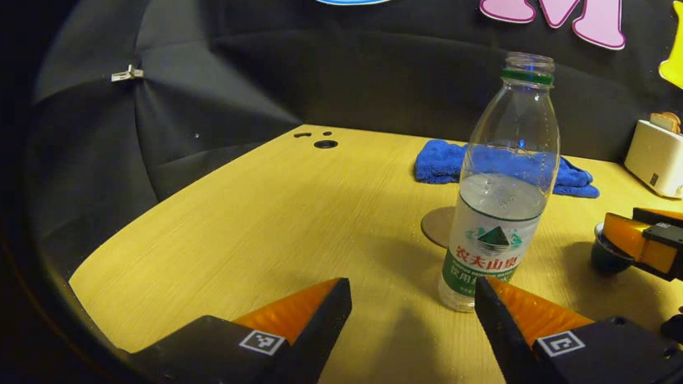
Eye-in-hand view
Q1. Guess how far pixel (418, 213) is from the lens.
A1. 34.7 cm

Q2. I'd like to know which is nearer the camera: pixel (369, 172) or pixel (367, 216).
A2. pixel (367, 216)

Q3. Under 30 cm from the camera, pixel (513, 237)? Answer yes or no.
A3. yes

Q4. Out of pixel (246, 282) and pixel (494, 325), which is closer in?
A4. pixel (494, 325)

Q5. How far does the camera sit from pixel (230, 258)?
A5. 28.2 cm

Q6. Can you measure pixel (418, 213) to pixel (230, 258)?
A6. 25.2 cm

